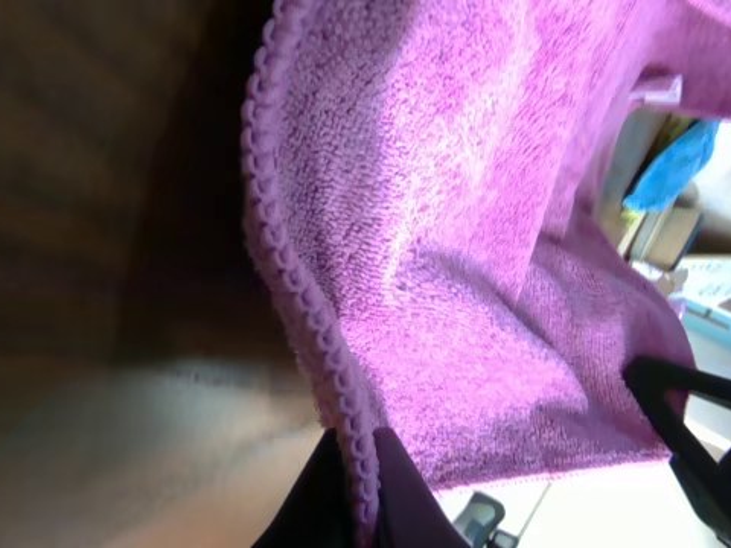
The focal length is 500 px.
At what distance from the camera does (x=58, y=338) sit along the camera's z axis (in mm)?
60

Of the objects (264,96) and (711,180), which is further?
(711,180)

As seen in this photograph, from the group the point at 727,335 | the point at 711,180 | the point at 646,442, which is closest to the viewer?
the point at 646,442

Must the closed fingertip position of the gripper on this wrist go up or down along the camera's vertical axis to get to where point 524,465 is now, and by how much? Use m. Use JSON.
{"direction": "down", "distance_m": 0.033}

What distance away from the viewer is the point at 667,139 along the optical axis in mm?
590

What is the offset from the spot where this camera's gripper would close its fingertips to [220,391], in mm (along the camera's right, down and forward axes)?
(-24, -11, -1)

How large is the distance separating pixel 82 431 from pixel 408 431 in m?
0.091

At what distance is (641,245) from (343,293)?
1293mm

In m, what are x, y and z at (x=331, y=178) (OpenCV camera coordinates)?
(-0.006, -0.017, 0.088)

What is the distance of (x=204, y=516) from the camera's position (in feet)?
0.364

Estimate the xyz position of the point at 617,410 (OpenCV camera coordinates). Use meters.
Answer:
(0.112, 0.061, 0.222)

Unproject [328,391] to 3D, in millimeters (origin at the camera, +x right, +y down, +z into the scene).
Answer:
(-6, 18, 75)

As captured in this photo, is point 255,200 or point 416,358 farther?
point 416,358

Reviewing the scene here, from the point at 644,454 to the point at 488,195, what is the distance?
14.5cm

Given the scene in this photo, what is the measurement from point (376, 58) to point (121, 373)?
0.213ft

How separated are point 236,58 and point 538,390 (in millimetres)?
165

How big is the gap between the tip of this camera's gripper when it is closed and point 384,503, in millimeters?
31

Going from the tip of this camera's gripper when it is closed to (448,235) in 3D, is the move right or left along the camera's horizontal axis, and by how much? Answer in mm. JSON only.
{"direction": "right", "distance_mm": 25}

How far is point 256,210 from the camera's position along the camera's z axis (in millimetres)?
70

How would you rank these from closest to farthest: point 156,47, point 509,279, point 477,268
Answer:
point 156,47
point 477,268
point 509,279

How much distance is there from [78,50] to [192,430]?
0.224 feet

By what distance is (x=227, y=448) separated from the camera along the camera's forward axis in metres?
0.106

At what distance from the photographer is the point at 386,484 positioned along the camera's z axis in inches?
2.68

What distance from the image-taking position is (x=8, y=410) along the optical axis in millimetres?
58

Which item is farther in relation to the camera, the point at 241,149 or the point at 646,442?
the point at 646,442

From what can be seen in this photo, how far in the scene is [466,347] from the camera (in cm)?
14.5

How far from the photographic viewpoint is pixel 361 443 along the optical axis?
0.235 ft
